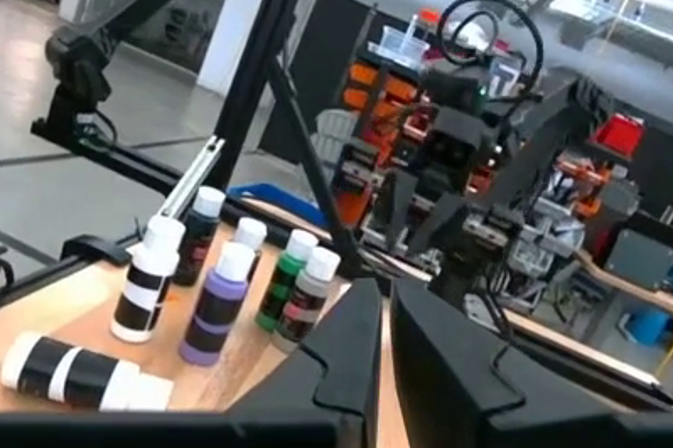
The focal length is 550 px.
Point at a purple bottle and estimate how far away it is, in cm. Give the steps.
Position in the image: (223, 290)
Endpoints: (196, 365), (241, 245)
Apparent size = √((241 - 196)² + (365 - 245)²) = 128 px
Physical size ≈ 10.4 cm
Depth = focal length · physical size / apparent size = 550 · 10.4 / 128 = 44.7 cm
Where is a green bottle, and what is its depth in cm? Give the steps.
Position in the image: (302, 243)
Endpoints: (260, 323), (307, 232)
Apparent size = √((307 - 260)² + (323 - 232)²) = 102 px
Physical size ≈ 10.1 cm
Depth = focal length · physical size / apparent size = 550 · 10.1 / 102 = 54.5 cm
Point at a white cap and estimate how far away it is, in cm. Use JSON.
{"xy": [209, 202], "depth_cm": 52.6}
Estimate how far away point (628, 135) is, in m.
2.145
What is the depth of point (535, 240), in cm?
217.3
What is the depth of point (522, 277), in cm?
227.4
